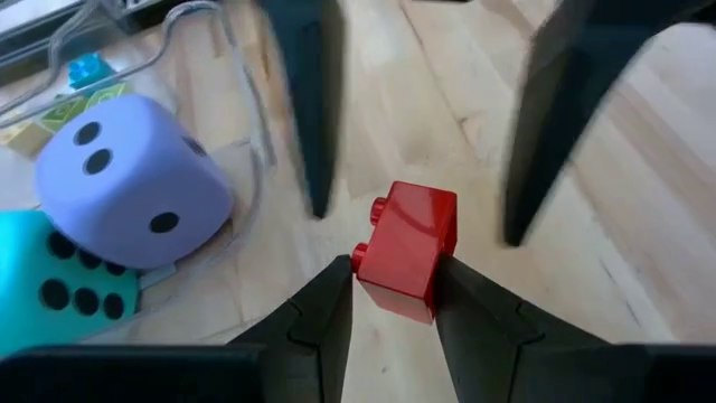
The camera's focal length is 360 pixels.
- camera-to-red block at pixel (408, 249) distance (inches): 3.8
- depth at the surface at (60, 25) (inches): 16.6
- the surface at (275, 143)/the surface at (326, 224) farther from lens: surface at (275, 143)
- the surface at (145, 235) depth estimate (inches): 8.5
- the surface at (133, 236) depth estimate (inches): 8.3
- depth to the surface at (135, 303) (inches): 9.8
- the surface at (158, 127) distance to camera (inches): 8.0
